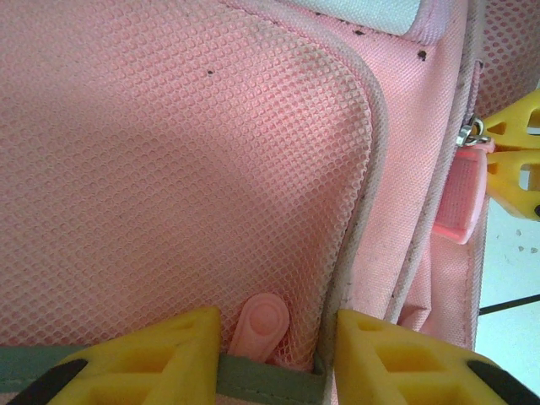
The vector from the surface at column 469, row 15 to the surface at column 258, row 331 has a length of 12.1 centimeters.
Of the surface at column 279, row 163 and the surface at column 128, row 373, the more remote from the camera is the surface at column 279, row 163.
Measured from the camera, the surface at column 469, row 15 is 11.0 centimeters away.
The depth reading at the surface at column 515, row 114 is 12.3 centimeters.
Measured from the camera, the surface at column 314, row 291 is 8.6 centimeters away.
